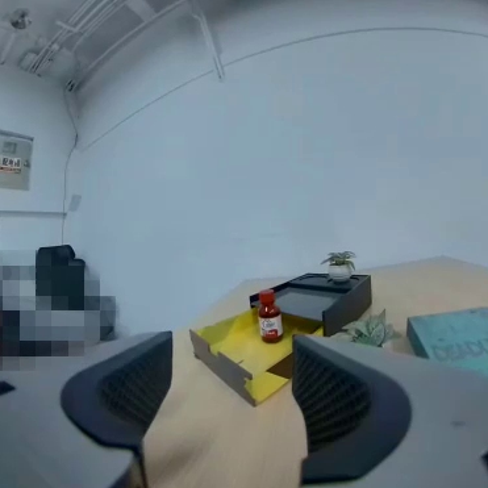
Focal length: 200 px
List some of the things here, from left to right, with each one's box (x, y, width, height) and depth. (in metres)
1. black office chair: [36, 245, 80, 96]; 1.494 m
2. black tray: [250, 274, 122, 61]; 0.453 m
3. red bottle: [258, 289, 25, 54]; 0.371 m
4. small potted plant: [321, 251, 34, 30]; 0.467 m
5. green succulent plant: [321, 251, 34, 21]; 0.477 m
6. green succulent plant: [333, 310, 67, 37]; 0.221 m

